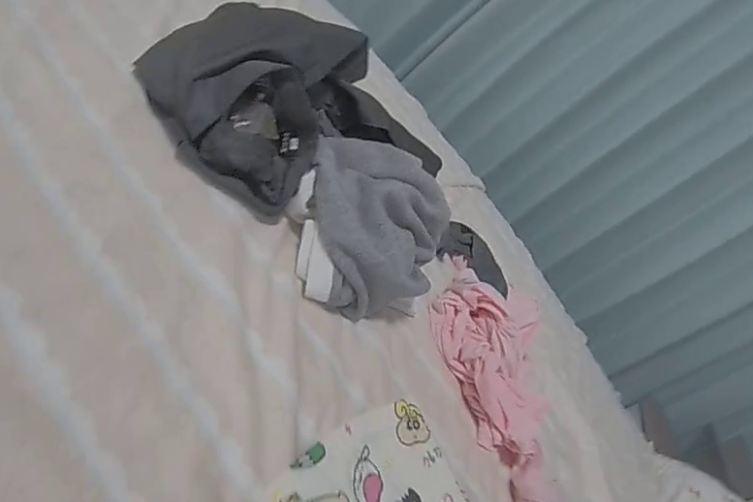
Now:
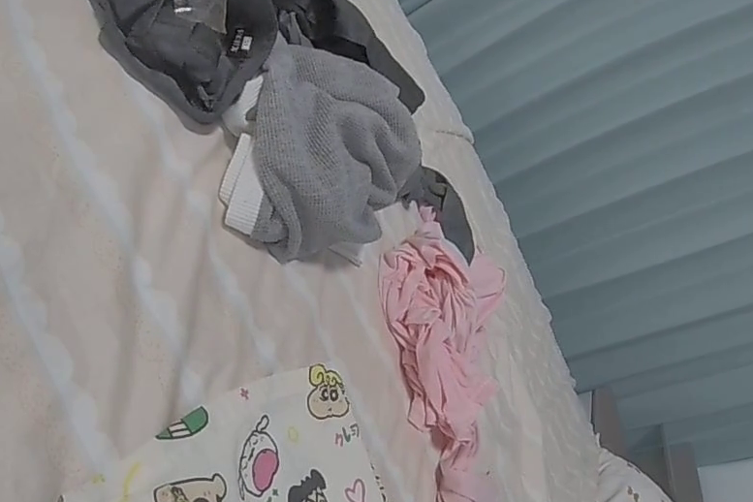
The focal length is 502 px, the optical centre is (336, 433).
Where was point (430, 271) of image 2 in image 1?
[474, 312]
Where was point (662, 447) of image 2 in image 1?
[715, 444]
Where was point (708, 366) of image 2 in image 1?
[745, 357]
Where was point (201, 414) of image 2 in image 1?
[319, 447]
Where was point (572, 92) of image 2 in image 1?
[565, 125]
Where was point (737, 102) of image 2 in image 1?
[718, 101]
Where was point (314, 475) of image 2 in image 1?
[411, 493]
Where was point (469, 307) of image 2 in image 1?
[513, 338]
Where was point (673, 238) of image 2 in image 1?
[686, 242]
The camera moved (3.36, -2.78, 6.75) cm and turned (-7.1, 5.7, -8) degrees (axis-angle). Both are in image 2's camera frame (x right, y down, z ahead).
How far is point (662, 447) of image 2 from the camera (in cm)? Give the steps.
Same point in image 1: (715, 444)
Lens distortion: too large to triangulate
Depth by eye ≈ 144.6 cm
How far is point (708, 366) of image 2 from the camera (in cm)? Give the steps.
Same point in image 1: (745, 357)
Lens distortion: too large to triangulate
Depth by eye ≈ 134.3 cm
